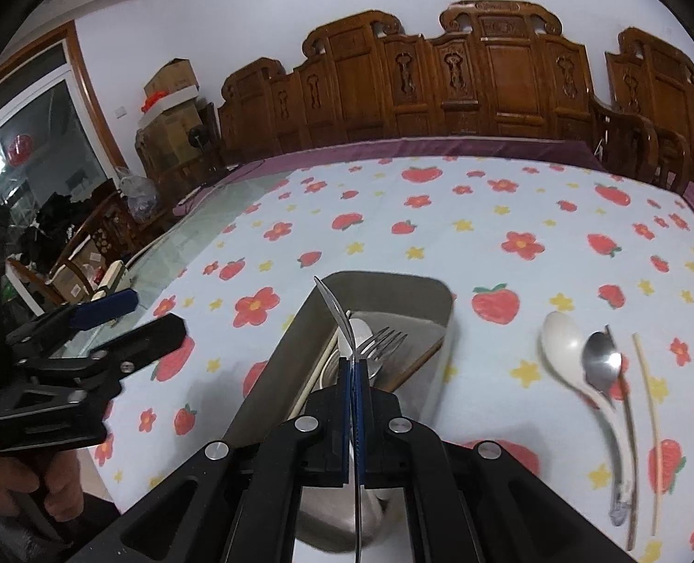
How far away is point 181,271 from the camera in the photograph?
0.511 m

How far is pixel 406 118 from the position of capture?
1098mm

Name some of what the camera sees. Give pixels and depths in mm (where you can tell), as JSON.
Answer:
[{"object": "dark chopstick", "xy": [632, 447]}, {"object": "pale chopstick", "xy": [653, 417]}, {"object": "small steel spoon", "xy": [602, 361]}, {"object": "white ladle-spoon", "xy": [564, 351], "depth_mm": 186}, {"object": "tray", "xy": [427, 291], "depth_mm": 230}]

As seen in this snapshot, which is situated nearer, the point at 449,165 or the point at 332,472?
the point at 332,472

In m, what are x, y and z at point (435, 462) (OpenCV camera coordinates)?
(0.022, 0.045, 0.059)

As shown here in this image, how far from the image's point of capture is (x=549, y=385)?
17.4cm

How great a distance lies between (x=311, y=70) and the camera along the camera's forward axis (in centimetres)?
116.9

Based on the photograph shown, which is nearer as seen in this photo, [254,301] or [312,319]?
[312,319]

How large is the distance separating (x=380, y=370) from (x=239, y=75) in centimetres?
189.8

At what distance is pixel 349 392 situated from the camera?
0.094m

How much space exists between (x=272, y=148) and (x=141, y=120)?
1055 millimetres

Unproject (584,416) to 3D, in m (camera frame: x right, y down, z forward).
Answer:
(0.182, 0.100, 0.143)

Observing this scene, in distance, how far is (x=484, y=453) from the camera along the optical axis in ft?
0.191

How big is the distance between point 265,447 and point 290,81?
1668 millimetres

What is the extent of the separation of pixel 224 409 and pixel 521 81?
1338 millimetres

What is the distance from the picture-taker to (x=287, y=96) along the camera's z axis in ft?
4.285

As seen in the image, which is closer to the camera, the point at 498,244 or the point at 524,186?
the point at 498,244

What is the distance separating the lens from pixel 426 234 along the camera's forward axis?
0.363m
